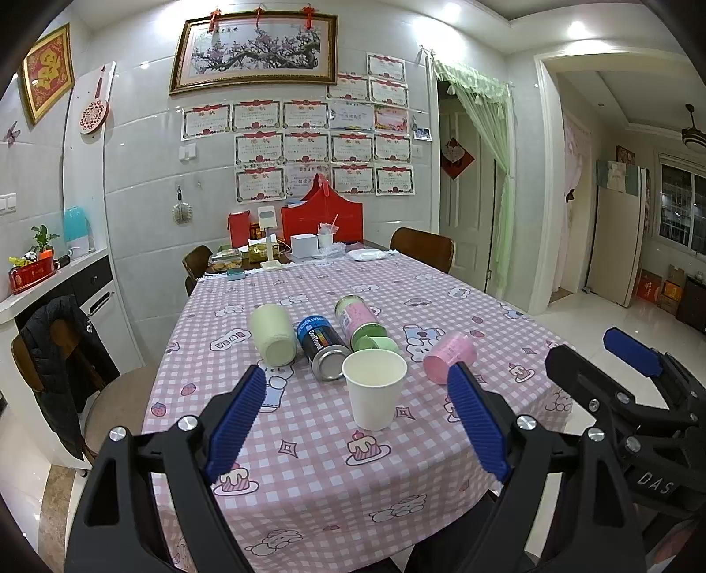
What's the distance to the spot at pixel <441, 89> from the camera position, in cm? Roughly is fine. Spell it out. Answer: one hundred fifty-four centimetres
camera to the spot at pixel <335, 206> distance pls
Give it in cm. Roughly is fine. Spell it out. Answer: one hundred thirty-one centimetres
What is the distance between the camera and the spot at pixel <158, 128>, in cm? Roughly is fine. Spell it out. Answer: ninety-seven centimetres
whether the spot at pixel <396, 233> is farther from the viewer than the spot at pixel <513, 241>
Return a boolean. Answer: false
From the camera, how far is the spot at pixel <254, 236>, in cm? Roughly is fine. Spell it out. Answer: one hundred twenty-eight centimetres
